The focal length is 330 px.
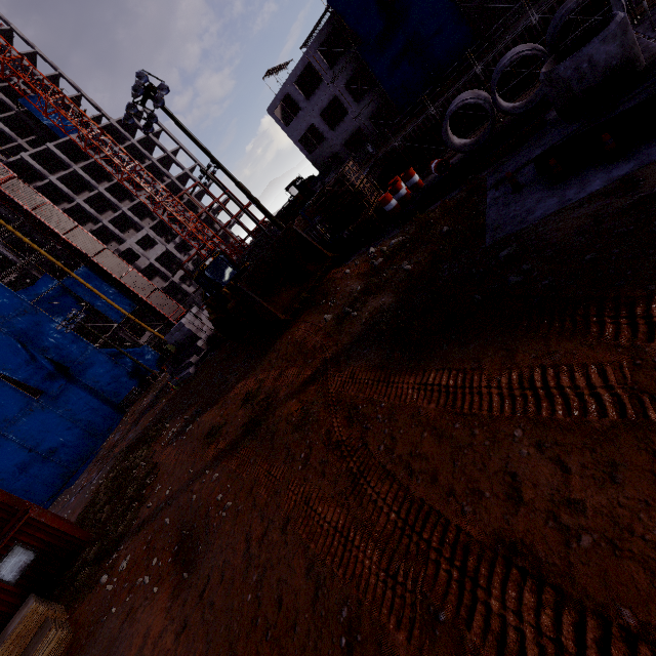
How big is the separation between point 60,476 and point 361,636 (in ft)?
146

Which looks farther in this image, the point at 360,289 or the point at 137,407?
the point at 137,407

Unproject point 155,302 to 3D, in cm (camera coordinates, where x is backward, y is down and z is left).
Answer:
(-4650, -356, 2449)

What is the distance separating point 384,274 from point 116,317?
44.8 meters

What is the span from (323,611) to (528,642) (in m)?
2.49

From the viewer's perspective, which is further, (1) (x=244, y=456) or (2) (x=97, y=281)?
(2) (x=97, y=281)

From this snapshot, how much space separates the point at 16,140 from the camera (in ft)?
157

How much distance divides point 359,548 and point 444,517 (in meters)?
1.25

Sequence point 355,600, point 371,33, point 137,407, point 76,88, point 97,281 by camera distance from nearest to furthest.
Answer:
point 355,600 < point 371,33 < point 137,407 < point 97,281 < point 76,88

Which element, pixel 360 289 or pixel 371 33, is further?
pixel 371 33

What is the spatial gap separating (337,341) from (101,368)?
42.5 meters

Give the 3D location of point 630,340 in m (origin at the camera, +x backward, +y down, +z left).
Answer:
(-3.60, 0.14, -3.32)

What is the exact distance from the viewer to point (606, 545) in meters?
2.67

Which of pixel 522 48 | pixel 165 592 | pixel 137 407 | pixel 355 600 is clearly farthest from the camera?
pixel 137 407

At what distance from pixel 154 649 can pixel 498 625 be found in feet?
20.4

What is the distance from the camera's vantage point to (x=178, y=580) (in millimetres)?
7102

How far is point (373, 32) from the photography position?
95.0 ft

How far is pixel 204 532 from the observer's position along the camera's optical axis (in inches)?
293

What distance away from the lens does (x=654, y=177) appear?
496 cm

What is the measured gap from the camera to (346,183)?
541 inches

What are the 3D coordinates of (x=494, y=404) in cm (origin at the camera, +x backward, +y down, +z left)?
(-424, 99, -215)

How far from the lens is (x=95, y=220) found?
51.6 meters

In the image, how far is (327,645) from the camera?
12.5 ft
